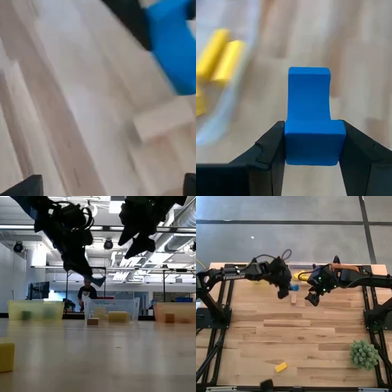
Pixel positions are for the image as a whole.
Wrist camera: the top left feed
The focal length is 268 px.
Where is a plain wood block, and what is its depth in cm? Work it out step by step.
Pixel: (164, 120)
Endpoints: (137, 131), (191, 107)
Apparent span = √((191 - 137)² + (131 - 107)²) = 59 px
True span ≈ 6.3 cm
Distance = focal length · true span / apparent span = 268 · 6.3 / 59 = 28.6 cm
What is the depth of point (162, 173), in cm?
28.9
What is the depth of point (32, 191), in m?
0.091
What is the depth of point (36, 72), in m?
0.369
